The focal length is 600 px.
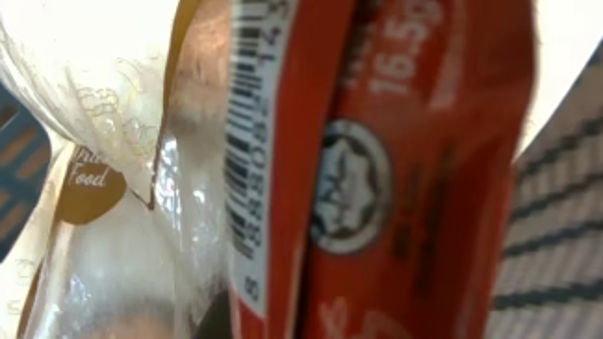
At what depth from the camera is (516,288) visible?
30.9 cm

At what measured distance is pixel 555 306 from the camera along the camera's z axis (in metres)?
0.250

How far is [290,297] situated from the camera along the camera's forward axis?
5.9cm

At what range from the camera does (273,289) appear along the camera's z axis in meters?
0.060

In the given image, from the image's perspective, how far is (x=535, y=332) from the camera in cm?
25.3

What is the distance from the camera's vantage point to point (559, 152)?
339 mm

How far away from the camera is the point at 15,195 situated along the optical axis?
13.22 inches

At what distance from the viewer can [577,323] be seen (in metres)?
0.223

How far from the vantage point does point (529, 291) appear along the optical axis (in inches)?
11.37
